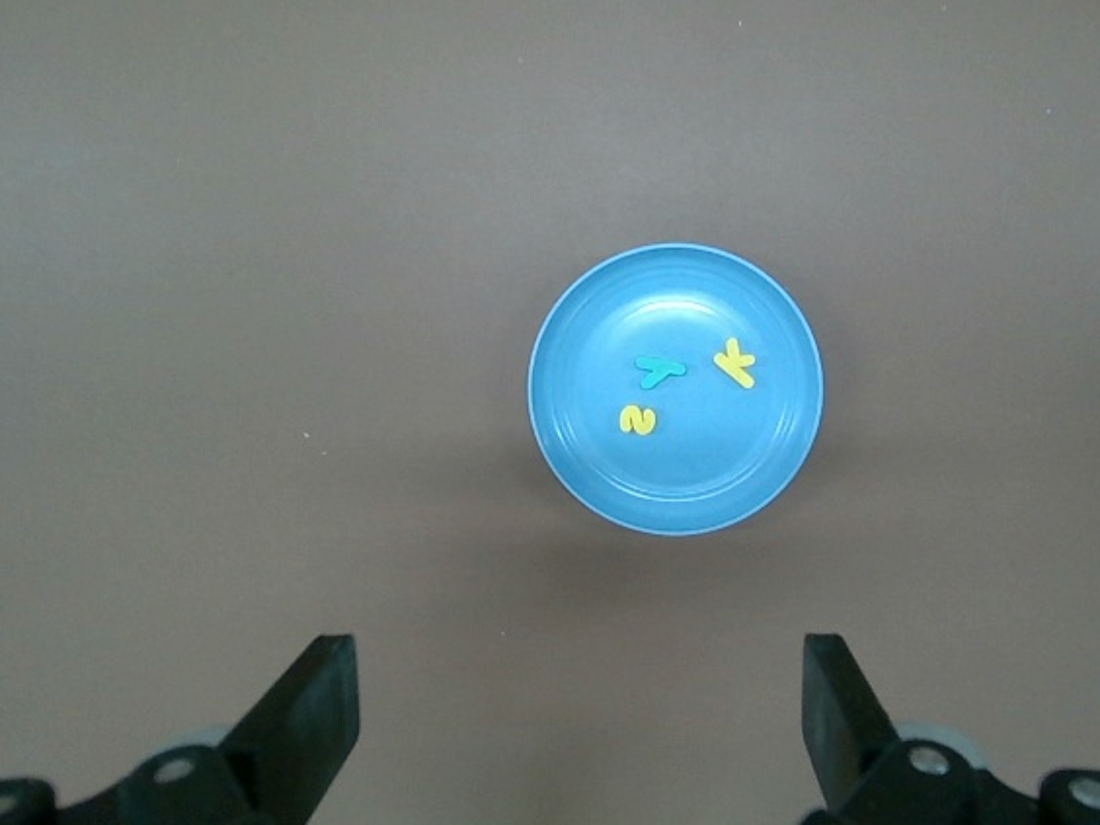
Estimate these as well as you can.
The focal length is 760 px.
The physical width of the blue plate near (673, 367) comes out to 7.7 inches.
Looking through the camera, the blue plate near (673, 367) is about 20.6 inches away.
